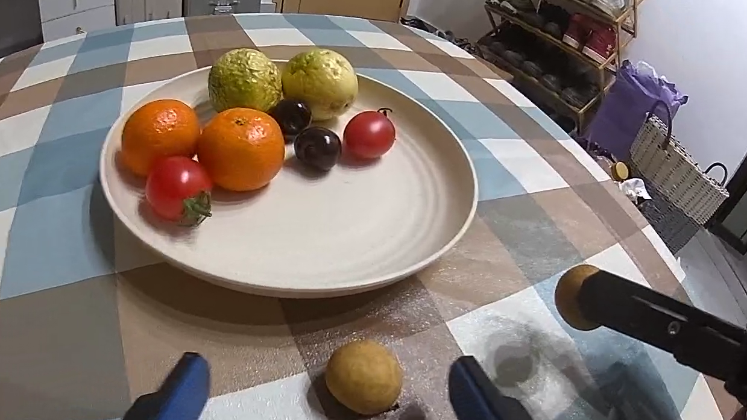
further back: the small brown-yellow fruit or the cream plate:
cream plate
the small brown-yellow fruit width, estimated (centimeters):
2.7
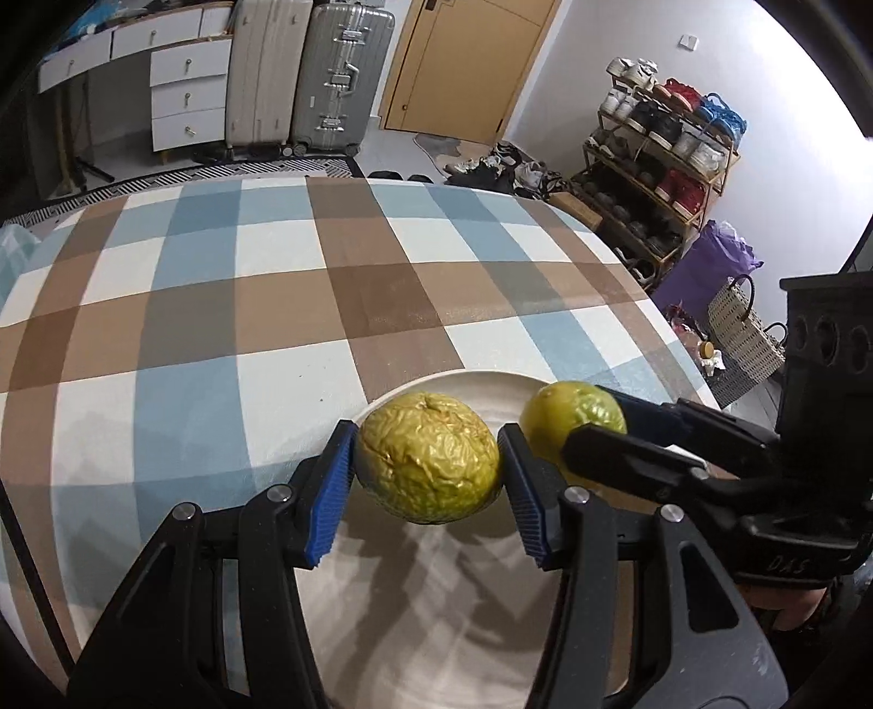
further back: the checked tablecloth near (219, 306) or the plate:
checked tablecloth
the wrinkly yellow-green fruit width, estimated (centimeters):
4.6
